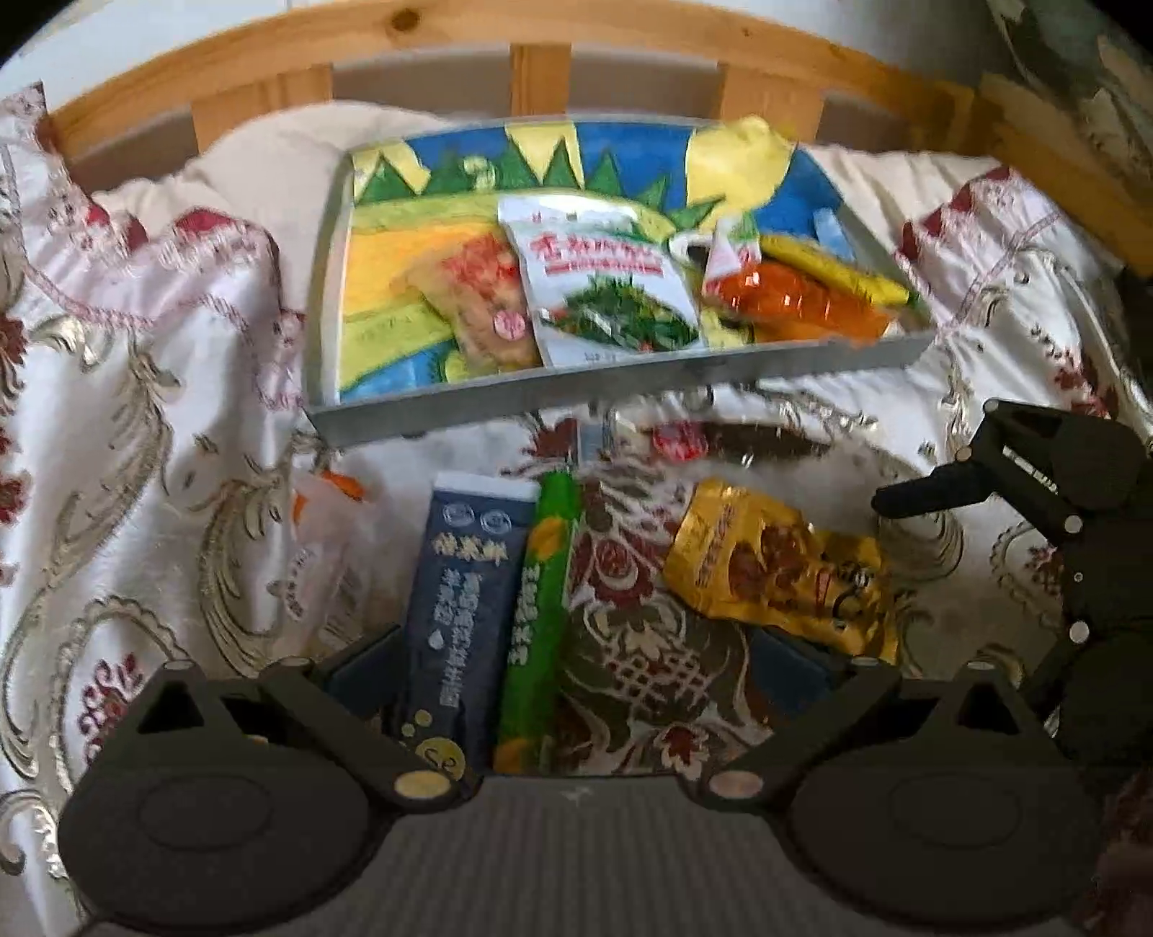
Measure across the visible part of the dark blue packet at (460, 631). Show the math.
Physical span ≈ 3.7 cm
Edges: (404, 621), (509, 640)
Span in pixels = √((509 - 404)² + (640 - 621)²) = 107 px
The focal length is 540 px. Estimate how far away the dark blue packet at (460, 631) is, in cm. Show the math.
Depth = focal length · physical span / span in pixels = 540 · 3.7 / 107 = 18.7 cm
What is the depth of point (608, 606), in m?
0.196
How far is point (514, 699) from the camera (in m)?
0.159
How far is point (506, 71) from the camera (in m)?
0.320
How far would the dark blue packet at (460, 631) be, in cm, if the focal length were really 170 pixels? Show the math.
Depth = focal length · physical span / span in pixels = 170 · 3.7 / 107 = 5.9 cm
